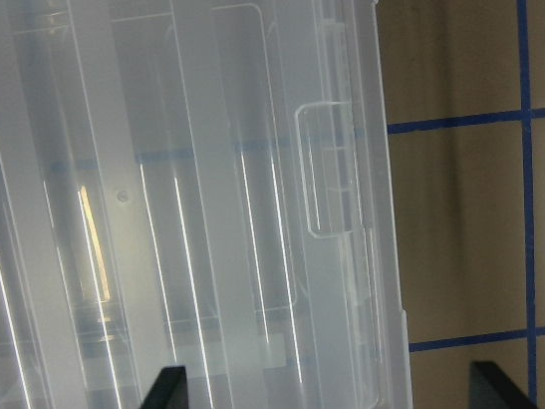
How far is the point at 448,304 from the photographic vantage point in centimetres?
49.5

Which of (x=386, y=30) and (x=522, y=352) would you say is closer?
(x=386, y=30)

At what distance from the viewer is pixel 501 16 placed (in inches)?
17.71

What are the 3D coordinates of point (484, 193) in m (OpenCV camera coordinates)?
(0.222, -0.012, 0.476)

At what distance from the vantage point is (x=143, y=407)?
122mm

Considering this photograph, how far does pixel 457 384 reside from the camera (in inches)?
20.06

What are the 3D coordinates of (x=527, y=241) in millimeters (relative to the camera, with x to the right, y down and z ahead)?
(273, 40, 484)

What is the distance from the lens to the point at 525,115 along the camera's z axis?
0.464 meters

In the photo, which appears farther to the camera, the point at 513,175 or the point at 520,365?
the point at 520,365

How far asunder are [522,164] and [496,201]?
0.046 meters

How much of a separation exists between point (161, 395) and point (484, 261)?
0.443m

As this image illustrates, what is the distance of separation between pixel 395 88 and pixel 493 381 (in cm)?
37.7

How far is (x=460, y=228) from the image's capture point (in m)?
0.482

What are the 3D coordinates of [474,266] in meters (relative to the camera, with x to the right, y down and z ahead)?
(0.217, 0.067, 0.488)

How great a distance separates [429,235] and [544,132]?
0.158 meters

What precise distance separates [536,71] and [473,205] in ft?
0.487

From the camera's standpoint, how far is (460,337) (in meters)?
0.501

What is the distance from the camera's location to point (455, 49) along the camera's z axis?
0.454m

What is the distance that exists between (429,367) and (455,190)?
19.9 centimetres

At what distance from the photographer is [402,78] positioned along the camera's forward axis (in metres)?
0.458

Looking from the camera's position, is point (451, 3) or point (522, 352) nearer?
point (451, 3)
